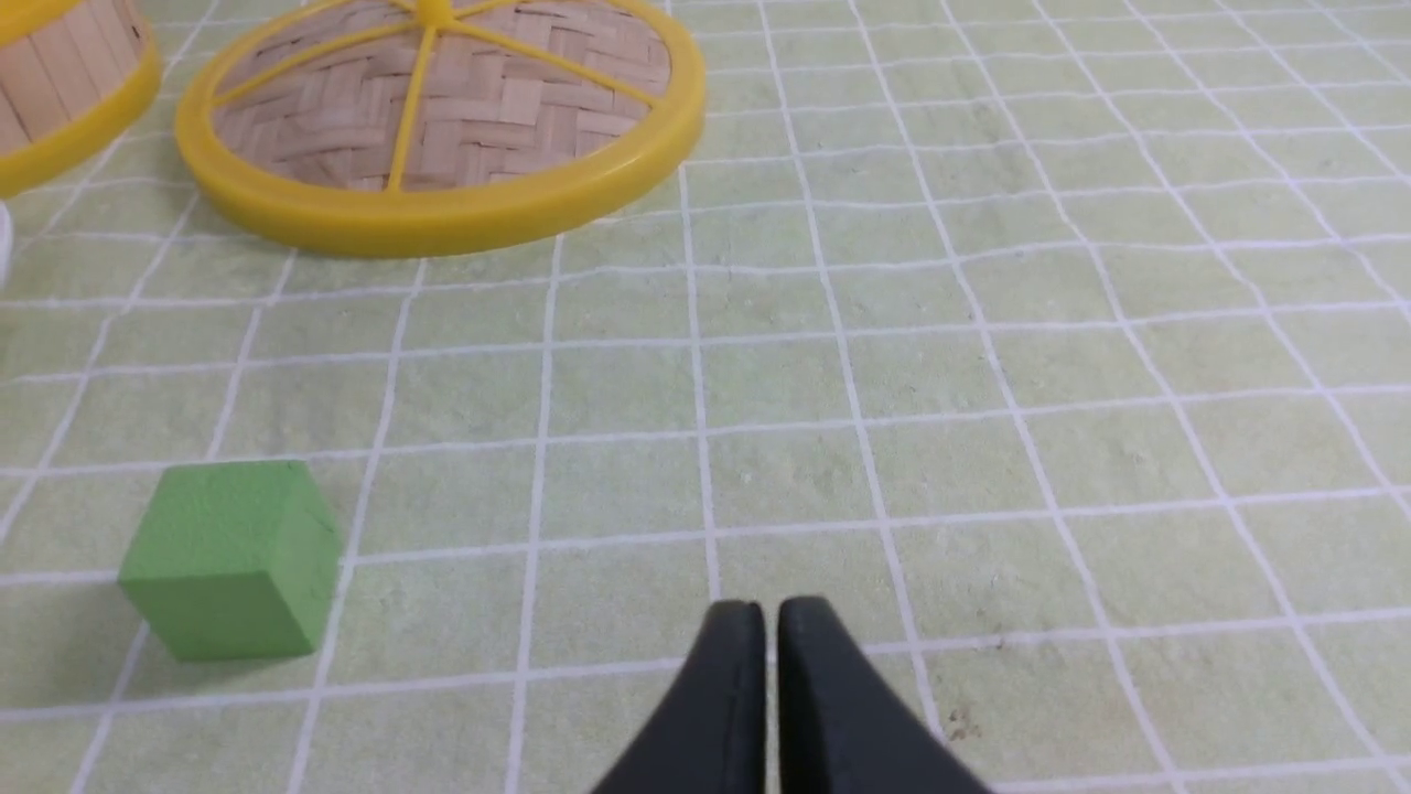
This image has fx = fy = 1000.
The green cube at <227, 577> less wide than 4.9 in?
Yes.

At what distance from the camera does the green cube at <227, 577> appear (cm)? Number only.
22.6

